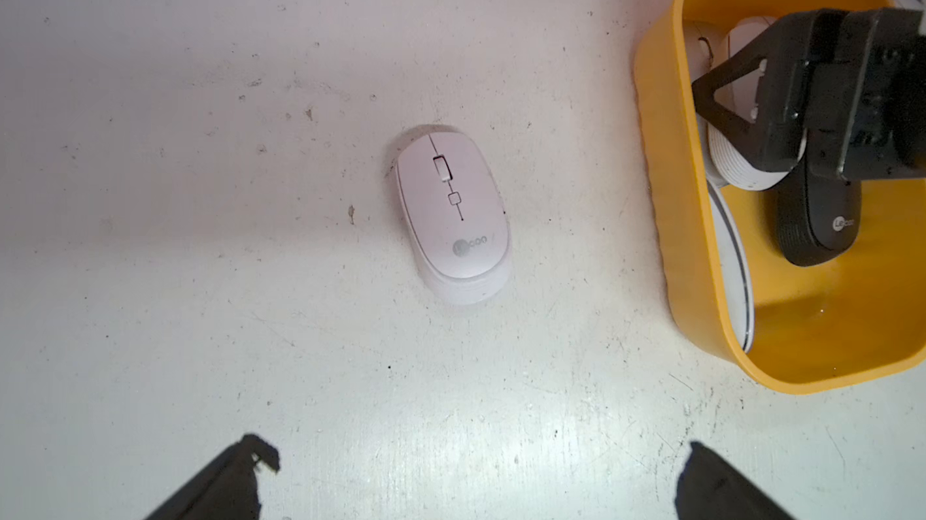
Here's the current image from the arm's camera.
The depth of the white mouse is 25.4 centimetres.
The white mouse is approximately 5.6 centimetres in width.
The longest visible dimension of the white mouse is 9.8 centimetres.
